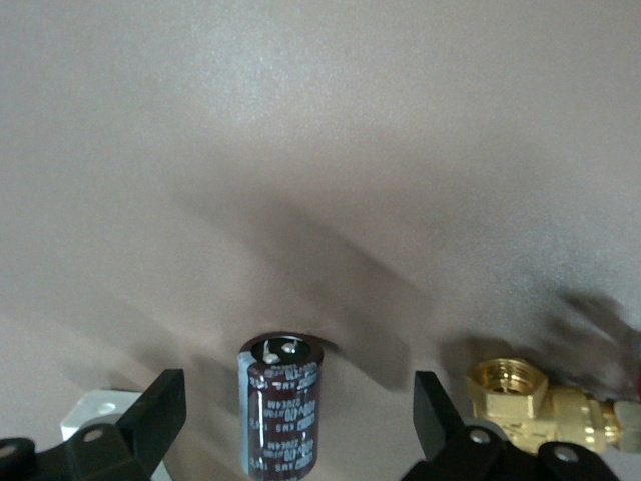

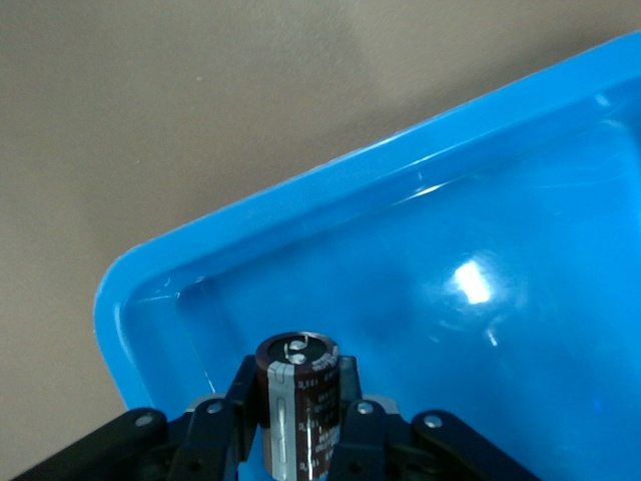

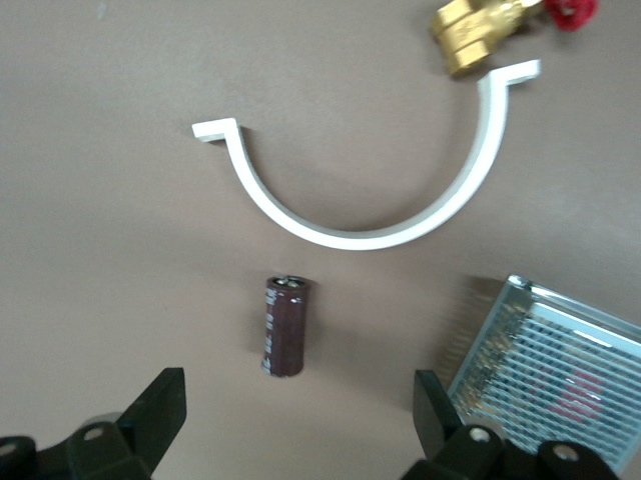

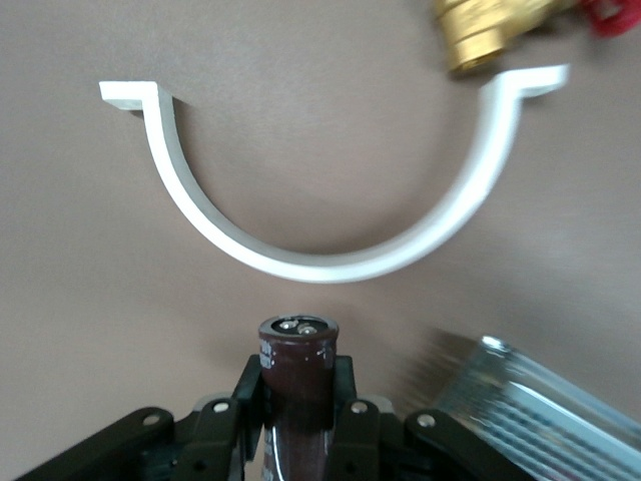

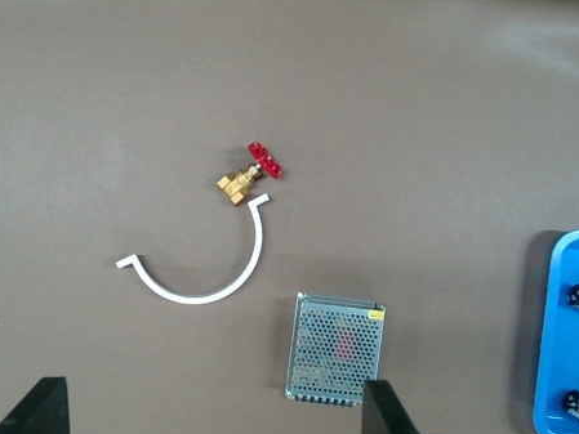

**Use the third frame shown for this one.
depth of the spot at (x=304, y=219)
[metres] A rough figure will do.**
0.26 metres

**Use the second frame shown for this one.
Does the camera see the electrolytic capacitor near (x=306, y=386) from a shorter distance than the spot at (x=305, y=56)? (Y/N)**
Y

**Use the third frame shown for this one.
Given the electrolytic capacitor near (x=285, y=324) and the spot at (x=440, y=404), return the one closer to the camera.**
The spot at (x=440, y=404)

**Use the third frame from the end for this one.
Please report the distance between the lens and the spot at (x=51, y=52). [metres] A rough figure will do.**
0.25 metres

